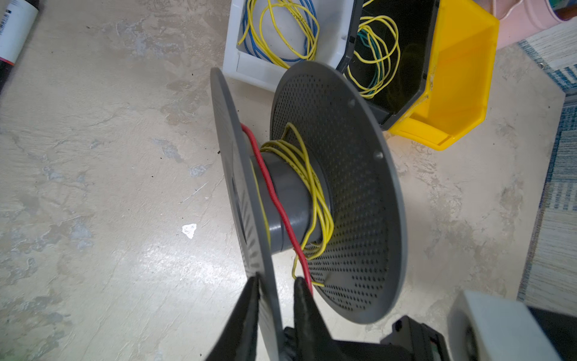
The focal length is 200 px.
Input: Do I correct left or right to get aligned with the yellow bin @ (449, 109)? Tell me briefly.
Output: Right.
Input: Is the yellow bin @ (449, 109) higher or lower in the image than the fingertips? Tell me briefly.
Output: In the image, the yellow bin @ (449, 109) appears higher than the fingertips.
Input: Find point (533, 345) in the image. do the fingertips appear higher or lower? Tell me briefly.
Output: The fingertips are higher in the image.
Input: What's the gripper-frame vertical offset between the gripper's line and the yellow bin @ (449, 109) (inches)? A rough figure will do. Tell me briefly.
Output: Offset is 1 inch up.
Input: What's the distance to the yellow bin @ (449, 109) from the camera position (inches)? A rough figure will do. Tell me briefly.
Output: The camera is 13 inches from the yellow bin @ (449, 109).
